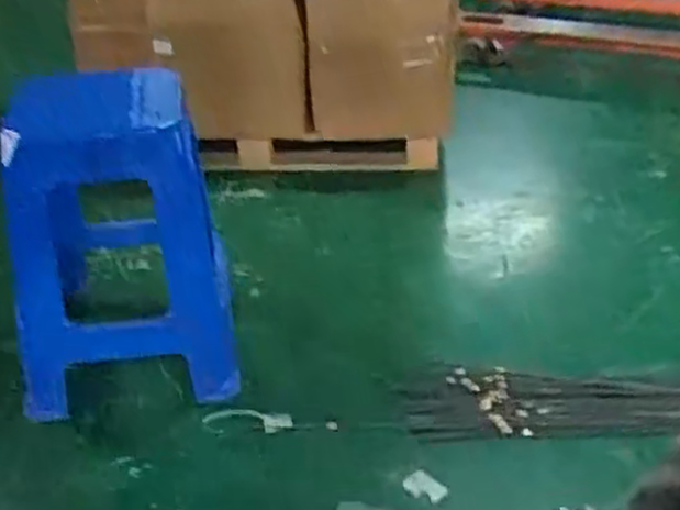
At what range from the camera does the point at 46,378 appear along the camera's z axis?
5.155 ft

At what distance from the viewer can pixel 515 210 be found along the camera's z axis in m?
2.224

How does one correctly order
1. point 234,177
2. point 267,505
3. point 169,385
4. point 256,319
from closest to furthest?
point 267,505
point 169,385
point 256,319
point 234,177

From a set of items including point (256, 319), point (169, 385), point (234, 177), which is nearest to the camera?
point (169, 385)

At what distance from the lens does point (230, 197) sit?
2271mm

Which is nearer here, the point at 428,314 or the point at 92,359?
the point at 92,359

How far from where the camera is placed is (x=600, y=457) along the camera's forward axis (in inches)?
59.02

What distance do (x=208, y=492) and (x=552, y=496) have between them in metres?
0.578

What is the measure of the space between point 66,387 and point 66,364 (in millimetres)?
41

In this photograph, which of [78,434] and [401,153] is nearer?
[78,434]

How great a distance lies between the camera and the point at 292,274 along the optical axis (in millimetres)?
2022

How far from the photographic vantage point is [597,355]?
214.1 centimetres

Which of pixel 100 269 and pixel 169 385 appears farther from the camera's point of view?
pixel 100 269

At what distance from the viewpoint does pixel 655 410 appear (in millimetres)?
1597

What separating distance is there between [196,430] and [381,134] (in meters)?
1.170

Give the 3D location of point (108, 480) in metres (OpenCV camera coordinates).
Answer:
(-0.399, 0.389, 1.508)

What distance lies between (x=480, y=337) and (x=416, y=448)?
1.950 feet

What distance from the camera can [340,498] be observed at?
1455 millimetres

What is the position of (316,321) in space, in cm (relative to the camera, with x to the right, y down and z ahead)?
(-5.2, 14.9, 196.0)

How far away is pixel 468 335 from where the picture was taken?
6.773 ft

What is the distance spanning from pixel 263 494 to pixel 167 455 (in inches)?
7.75

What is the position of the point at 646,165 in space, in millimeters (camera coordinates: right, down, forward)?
(863, -252, 2442)

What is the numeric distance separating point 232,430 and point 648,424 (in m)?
0.759
